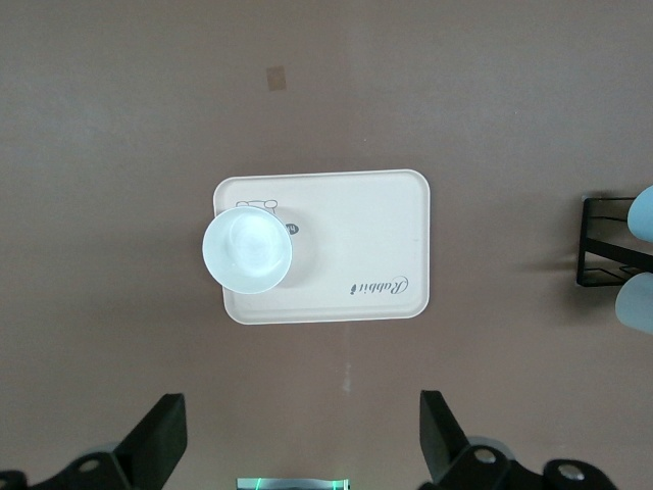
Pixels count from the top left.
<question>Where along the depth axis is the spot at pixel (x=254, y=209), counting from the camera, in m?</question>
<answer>about 0.516 meters</answer>
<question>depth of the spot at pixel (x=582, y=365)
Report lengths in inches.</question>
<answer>about 24.3 inches</answer>
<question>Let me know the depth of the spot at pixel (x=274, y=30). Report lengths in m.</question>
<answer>about 0.519 meters</answer>
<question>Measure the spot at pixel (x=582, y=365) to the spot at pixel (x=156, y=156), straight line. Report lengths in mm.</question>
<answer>about 718 millimeters</answer>
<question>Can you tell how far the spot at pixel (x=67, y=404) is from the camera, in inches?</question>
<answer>about 25.2 inches</answer>
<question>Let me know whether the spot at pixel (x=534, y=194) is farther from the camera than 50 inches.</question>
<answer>no</answer>
